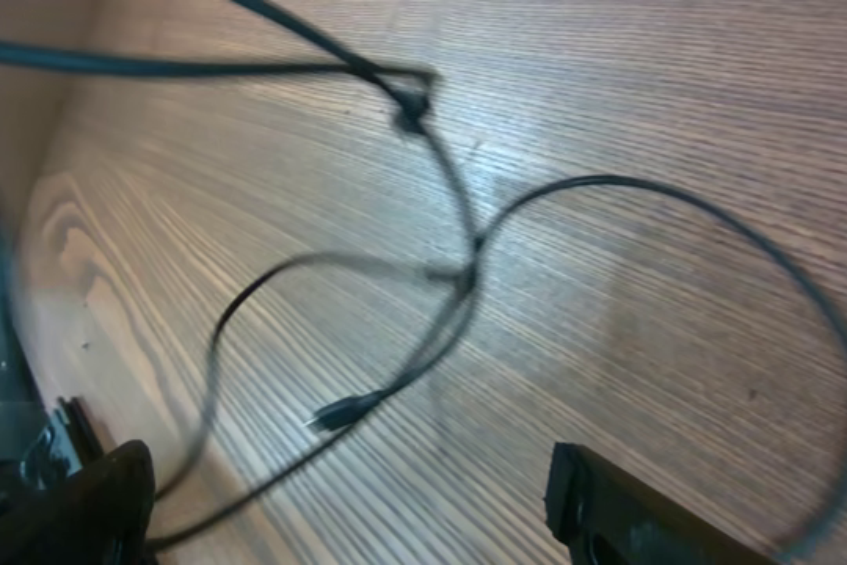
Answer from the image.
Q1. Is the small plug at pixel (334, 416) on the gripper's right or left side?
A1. left

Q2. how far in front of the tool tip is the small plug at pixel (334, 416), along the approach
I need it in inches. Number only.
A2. 6.4

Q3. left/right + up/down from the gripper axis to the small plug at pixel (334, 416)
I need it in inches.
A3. 0.6 to the left, 4.8 down

